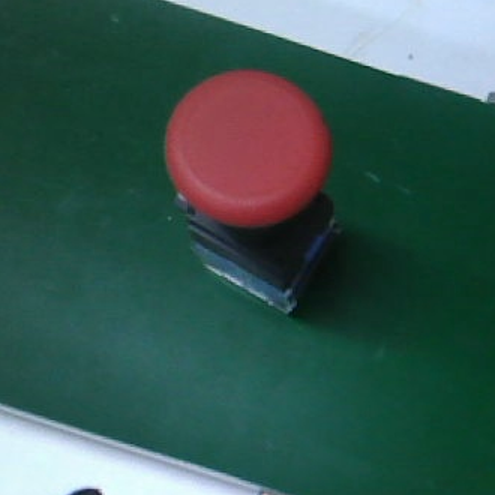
What width must the gripper clear to close on the red button @ (246,135)?
Answer:
3.7 cm.
